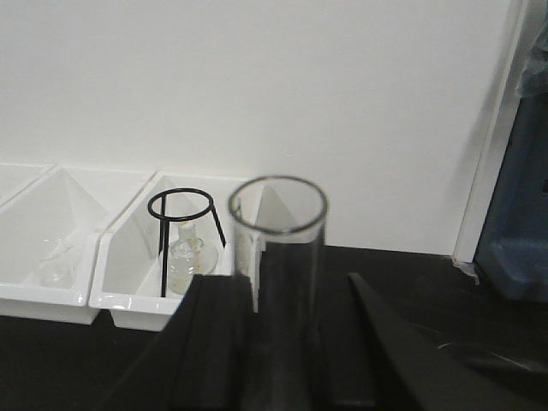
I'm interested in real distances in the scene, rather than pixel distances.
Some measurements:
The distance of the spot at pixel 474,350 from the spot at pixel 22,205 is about 59.8 centimetres.
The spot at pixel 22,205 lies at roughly 57.2 centimetres from the camera.
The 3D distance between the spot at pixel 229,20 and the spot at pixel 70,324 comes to 42.6 centimetres.
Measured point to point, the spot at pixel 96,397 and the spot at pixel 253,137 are 37.1 centimetres apart.
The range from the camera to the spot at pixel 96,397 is 43.5 centimetres.
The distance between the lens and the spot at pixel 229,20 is 54.5 centimetres.
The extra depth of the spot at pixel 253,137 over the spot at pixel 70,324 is 9.4 centimetres.
